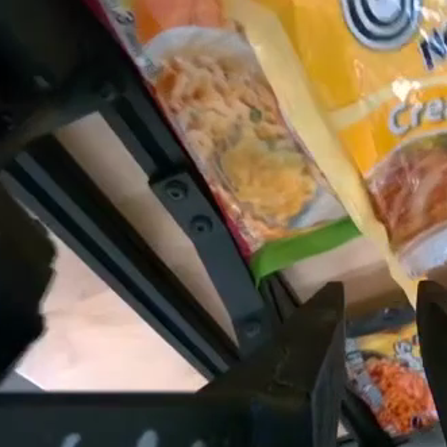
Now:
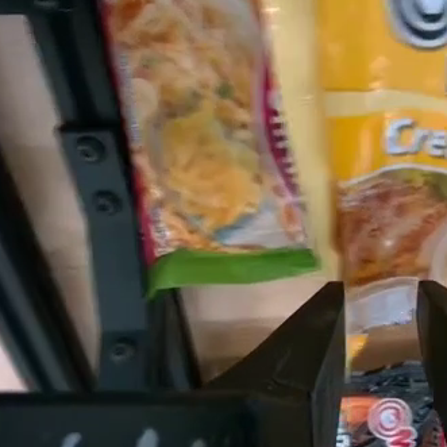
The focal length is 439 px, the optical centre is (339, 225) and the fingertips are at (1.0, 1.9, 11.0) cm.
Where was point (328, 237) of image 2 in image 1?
[370, 213]
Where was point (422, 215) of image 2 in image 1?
[441, 170]
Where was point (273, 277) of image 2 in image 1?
[348, 238]
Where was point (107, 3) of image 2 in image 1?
[151, 84]
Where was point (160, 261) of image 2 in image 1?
[256, 255]
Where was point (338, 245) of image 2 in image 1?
[380, 218]
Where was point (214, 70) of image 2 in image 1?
[243, 104]
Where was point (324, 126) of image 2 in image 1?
[337, 137]
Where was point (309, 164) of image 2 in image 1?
[337, 167]
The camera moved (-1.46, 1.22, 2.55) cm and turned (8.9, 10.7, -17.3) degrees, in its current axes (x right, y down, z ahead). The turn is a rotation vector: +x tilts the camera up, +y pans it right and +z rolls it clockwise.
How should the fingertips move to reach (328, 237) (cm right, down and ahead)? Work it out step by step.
Match in image 1: (370, 213)
Lens distortion: small
Without the rotation = (370, 213) rotated by (-8.9, -10.7, 17.3) degrees = (281, 278)
Shift in x = 281 − 328 = -47 px
Pixels from centre = 281 − 339 = -58 px
Depth = (focal length × move right − pixels from centre × move ahead) / shift = (439 × (-1.46) − (-58) × 2.55) / (-47) = (-640.94 − (-147.9)) / (-47) = -493.04 / (-47) = 10.5 cm
Right of the camera = (x − centre x) × depth / focal length = (328 − 339) × 10.5 / 439 = -0.3 cm
Down from the camera = (y − centre y) × depth / focal length = (237 − 225) × 10.5 / 439 = 0.3 cm
From the fingertips = (right, down, depth) − fingertips = (-0.3, 0.3, 10.5) − (1.0, 1.9, 11.0) = (-1.3, -1.6, -0.5) cm
Between the fingers? maybe
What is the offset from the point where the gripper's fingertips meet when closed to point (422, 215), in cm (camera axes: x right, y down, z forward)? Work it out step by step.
Match in image 1: (441, 170)
Lens distortion: small
Without the rotation = (441, 170) rotated by (-8.9, -10.7, 17.3) degrees = (359, 258)
Shift in x = 359 − 422 = -63 px
Pixels from centre = 359 − 339 = 20 px
Depth = (focal length × move right − pixels from centre × move ahead) / shift = (439 × (-1.46) − 20 × 2.55) / (-63) = (-640.94 − 51) / (-63) = -691.94 / (-63) = 11.0 cm
Right of the camera = (x − centre x) × depth / focal length = (422 − 339) × 11.0 / 439 = 2.1 cm
Down from the camera = (y − centre y) × depth / focal length = (215 − 225) × 11.0 / 439 = -0.3 cm
From the fingertips = (right, down, depth) − fingertips = (2.1, -0.3, 11.0) − (1.0, 1.9, 11.0) = (1.1, -2.2, 0.0) cm
Between the fingers? no
